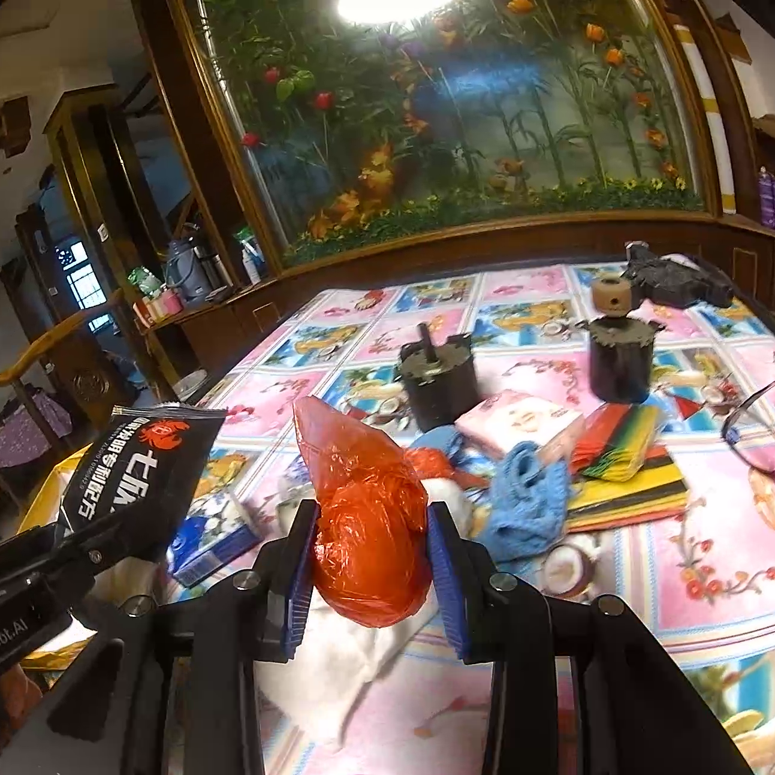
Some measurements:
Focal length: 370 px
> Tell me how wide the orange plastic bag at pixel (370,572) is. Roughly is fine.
The orange plastic bag at pixel (370,572): about 3 centimetres.
